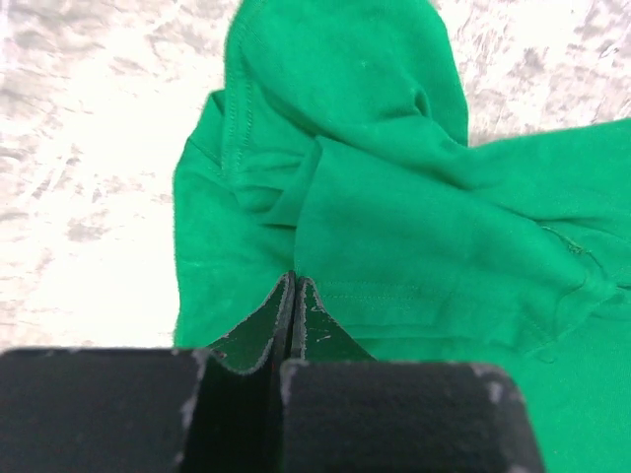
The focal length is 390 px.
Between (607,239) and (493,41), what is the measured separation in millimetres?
126

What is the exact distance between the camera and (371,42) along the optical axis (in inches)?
7.33

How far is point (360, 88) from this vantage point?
0.605 ft

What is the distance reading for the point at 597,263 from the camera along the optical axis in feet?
0.69

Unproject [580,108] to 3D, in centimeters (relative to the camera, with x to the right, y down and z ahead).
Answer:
(15.7, -7.7, 22.5)

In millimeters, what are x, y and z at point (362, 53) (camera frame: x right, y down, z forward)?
(23, -90, 185)

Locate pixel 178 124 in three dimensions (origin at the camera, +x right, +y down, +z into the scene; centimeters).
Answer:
(-6.8, -5.7, 19.3)

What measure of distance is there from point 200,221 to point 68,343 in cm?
9.2

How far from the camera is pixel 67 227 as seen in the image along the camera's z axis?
0.622ft

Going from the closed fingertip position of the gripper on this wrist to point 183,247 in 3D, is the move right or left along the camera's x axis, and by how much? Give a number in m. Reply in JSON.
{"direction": "left", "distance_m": 0.060}

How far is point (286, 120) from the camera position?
0.19 m

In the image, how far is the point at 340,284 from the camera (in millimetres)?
197

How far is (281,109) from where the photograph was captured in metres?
0.19

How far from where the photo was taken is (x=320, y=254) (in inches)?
7.53

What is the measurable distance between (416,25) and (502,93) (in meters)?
0.07

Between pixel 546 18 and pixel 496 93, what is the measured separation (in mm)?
52

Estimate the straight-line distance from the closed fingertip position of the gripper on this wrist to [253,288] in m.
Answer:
0.06

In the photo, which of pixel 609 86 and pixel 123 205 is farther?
pixel 609 86

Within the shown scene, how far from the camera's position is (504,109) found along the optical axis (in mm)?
218

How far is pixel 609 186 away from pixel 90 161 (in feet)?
0.93

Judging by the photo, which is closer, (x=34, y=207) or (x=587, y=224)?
(x=34, y=207)

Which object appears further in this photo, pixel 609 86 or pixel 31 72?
pixel 609 86

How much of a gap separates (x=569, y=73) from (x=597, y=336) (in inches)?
6.31

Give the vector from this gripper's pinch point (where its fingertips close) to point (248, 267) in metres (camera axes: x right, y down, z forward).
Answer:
(-0.028, -0.003, 0.051)

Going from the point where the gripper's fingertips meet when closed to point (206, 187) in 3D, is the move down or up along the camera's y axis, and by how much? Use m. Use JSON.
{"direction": "up", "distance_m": 0.043}
